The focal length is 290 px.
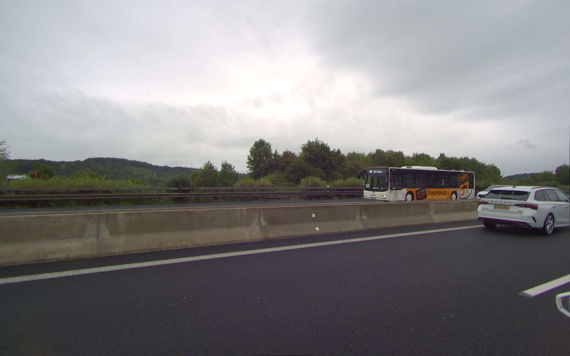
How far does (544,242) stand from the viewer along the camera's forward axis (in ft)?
24.1

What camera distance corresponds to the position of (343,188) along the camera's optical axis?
97.9 feet

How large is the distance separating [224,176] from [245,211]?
4367 centimetres

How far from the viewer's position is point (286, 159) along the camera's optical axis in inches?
2259

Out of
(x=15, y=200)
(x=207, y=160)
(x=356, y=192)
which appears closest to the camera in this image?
(x=15, y=200)

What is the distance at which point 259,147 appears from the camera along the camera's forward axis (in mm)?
60027

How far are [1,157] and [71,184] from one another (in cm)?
4736

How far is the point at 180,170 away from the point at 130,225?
1679cm

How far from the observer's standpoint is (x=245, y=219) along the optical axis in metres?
7.38

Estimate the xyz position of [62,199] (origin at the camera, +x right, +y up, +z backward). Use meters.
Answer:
(-14.64, -1.21, -19.01)

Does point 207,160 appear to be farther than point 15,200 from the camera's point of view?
Yes

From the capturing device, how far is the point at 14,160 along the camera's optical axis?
50595 millimetres

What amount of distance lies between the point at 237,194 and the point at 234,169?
1085 inches

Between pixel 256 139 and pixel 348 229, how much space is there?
5509cm

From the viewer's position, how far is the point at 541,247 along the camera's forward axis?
22.6 ft

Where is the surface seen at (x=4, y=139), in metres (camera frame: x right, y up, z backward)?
(-47.62, 6.57, -49.19)

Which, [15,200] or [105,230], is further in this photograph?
[15,200]

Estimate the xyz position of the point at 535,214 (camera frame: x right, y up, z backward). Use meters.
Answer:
(7.29, -0.97, -8.58)

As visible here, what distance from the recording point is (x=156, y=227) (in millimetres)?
6334

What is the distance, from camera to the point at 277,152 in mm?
63415

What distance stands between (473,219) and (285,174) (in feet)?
151

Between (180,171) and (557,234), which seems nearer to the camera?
(557,234)

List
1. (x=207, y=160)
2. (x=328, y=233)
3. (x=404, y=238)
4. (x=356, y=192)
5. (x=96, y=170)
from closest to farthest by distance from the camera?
(x=404, y=238) < (x=328, y=233) < (x=356, y=192) < (x=207, y=160) < (x=96, y=170)
